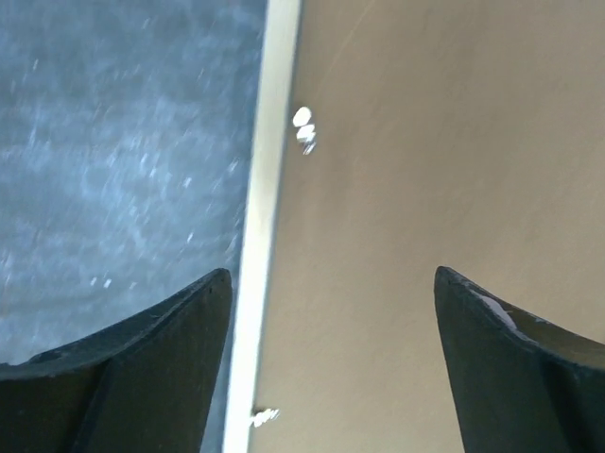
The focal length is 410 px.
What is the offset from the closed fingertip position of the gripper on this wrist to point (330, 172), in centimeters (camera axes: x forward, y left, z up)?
(8.3, -0.6, 5.0)

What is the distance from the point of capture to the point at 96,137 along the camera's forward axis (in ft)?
0.735

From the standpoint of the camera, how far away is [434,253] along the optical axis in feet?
0.833

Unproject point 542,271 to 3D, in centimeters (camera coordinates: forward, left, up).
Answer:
(26.6, -16.4, -3.1)

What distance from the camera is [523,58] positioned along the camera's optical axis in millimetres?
222

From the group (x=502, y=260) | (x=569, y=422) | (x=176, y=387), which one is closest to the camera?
(x=569, y=422)

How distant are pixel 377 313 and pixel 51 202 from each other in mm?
198

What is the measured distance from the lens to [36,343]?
255 millimetres

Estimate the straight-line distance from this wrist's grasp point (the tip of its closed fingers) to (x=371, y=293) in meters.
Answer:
0.114

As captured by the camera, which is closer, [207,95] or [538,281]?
[207,95]

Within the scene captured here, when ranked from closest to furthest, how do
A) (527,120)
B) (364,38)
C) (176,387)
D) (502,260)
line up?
1. (176,387)
2. (364,38)
3. (527,120)
4. (502,260)

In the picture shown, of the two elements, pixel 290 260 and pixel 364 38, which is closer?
pixel 364 38

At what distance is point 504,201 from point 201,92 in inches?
7.56

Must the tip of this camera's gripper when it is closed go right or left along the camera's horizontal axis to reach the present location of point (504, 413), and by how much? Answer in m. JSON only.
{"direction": "right", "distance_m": 0.033}

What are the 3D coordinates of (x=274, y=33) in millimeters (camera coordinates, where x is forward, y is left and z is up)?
(212, 14, 100)

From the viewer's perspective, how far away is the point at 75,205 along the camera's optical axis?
0.233m

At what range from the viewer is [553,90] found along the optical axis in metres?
0.229

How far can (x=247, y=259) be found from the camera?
240 millimetres

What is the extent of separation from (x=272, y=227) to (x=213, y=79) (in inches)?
3.37

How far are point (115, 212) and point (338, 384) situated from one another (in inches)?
6.89

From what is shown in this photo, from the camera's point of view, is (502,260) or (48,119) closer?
(48,119)

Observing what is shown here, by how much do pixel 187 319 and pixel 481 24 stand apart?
214mm

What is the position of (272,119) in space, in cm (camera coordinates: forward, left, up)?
(22.5, 1.6, 5.8)

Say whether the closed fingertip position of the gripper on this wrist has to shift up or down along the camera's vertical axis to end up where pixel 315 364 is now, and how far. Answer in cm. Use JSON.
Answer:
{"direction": "down", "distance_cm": 7.1}

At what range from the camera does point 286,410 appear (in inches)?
10.81

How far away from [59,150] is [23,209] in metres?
0.039

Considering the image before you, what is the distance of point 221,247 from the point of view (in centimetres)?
24.8
